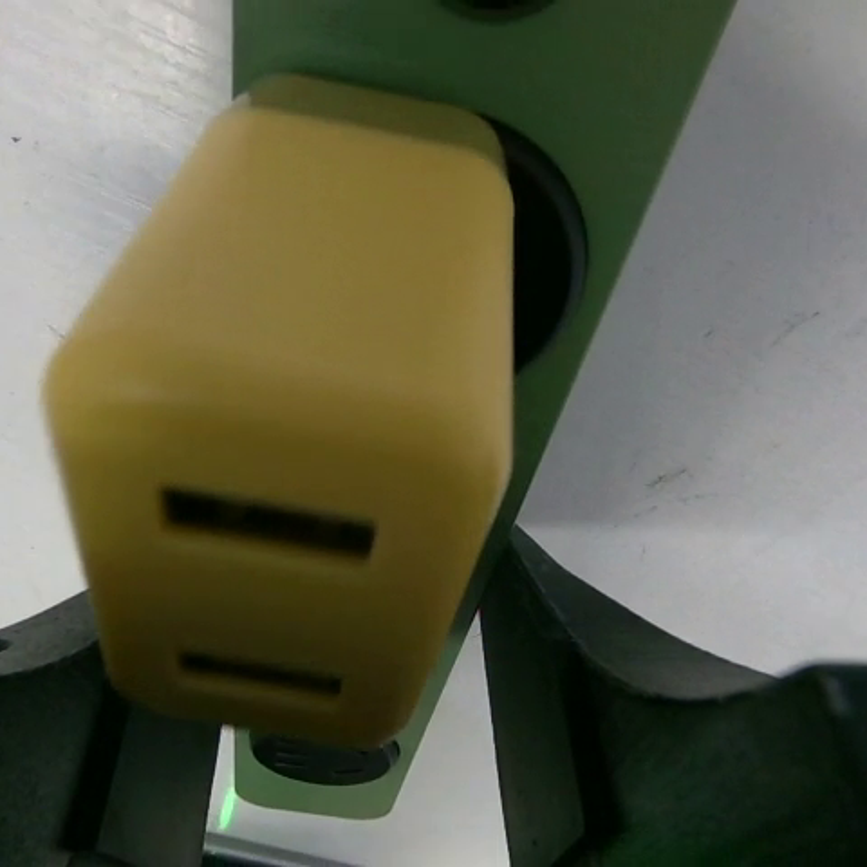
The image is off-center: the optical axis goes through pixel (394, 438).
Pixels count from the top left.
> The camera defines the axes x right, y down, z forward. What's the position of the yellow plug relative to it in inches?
-0.3, -0.1, 1.9
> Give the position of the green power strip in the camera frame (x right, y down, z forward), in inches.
0.8, -1.4, 2.6
